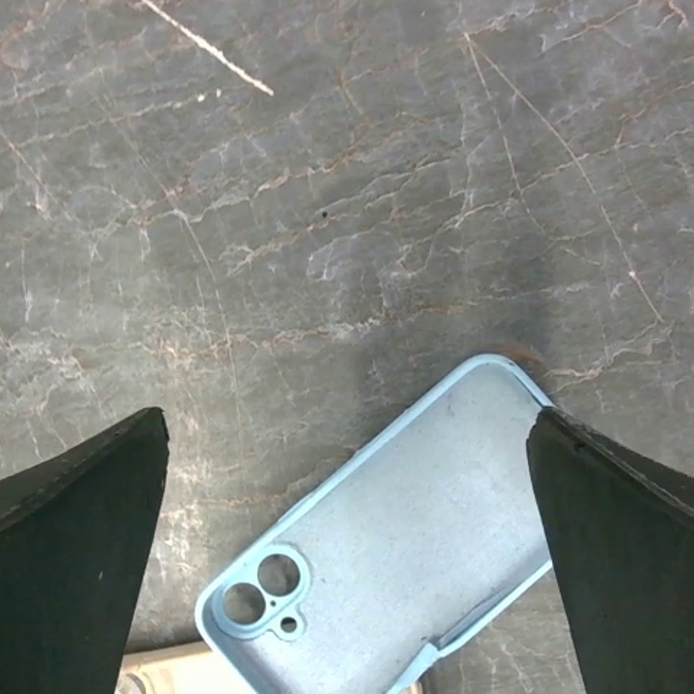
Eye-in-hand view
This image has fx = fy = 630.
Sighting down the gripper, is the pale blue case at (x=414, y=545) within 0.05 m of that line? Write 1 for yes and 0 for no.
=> 0
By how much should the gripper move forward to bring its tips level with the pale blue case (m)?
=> 0.009
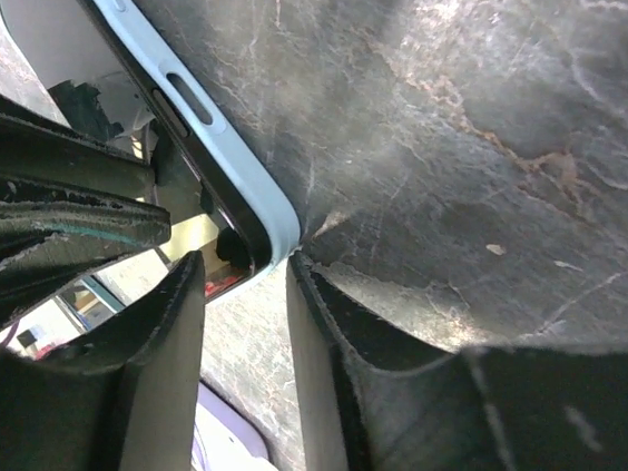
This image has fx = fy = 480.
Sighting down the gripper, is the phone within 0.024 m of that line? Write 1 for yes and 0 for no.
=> 0
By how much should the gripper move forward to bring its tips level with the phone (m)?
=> 0.036
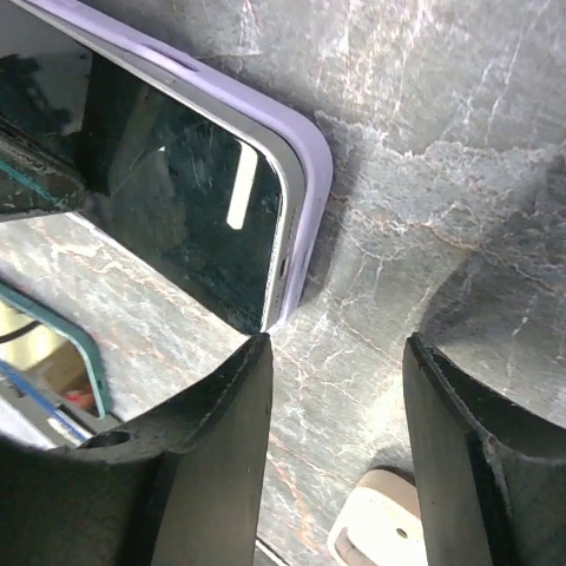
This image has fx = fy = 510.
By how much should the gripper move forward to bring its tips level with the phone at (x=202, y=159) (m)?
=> 0.032
